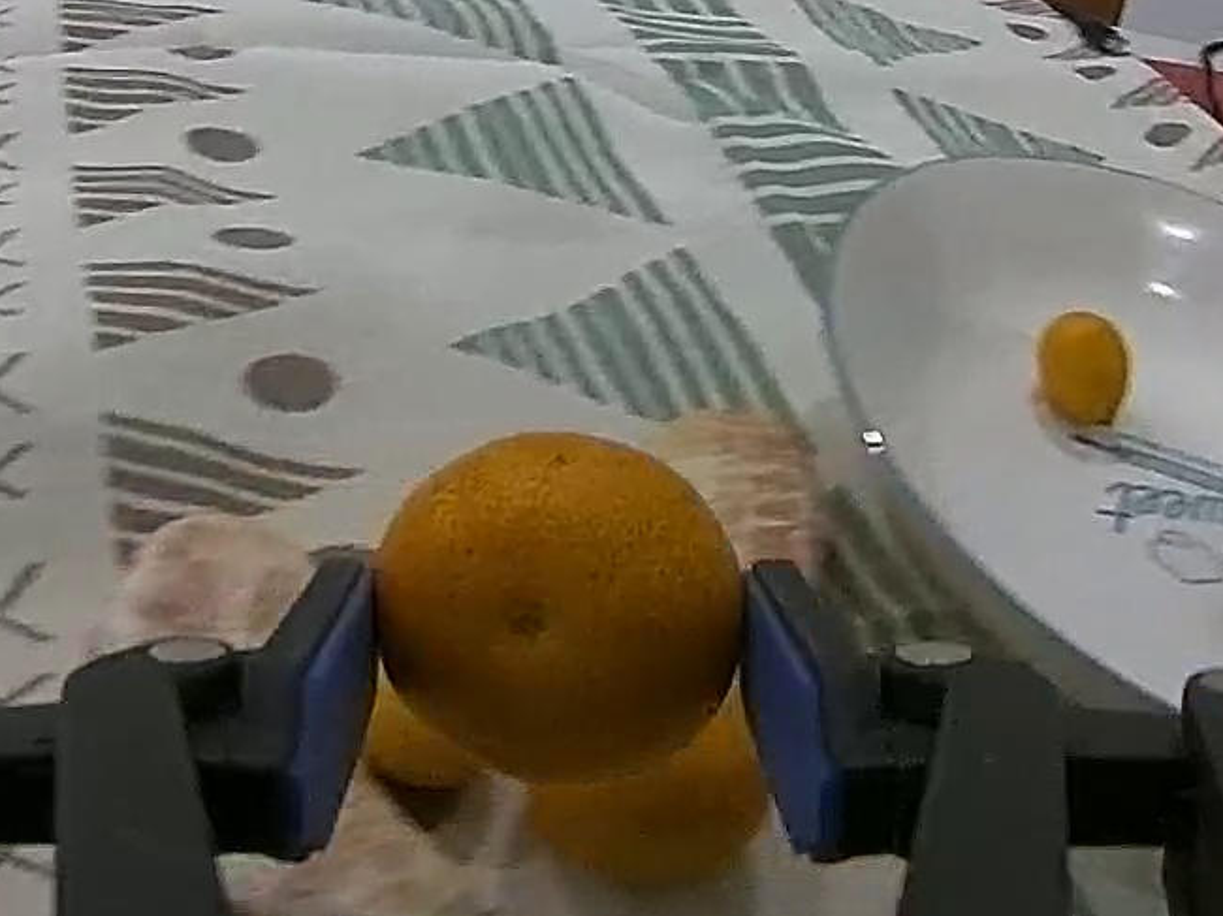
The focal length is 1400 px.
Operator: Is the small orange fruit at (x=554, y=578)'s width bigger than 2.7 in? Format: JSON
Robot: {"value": false}
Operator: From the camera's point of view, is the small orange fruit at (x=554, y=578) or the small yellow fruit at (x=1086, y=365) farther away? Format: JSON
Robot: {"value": "small yellow fruit"}
